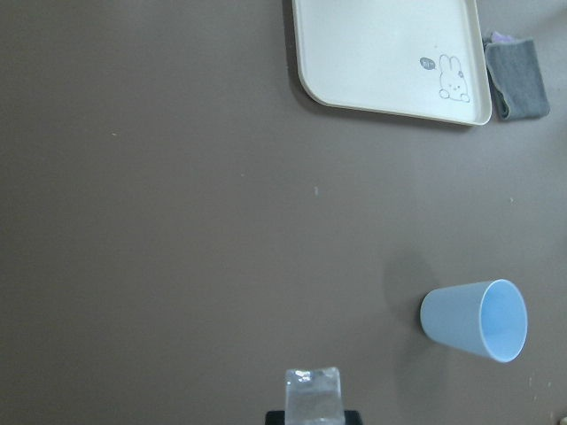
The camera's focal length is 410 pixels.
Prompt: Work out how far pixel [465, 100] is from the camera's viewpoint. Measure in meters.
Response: 0.553 m

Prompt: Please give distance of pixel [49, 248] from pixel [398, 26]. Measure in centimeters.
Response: 45.8 cm

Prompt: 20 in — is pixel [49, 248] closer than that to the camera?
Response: Yes

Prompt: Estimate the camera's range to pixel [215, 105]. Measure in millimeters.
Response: 375 mm

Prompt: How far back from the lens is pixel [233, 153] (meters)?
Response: 0.377 m

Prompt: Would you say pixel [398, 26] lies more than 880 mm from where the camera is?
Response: No

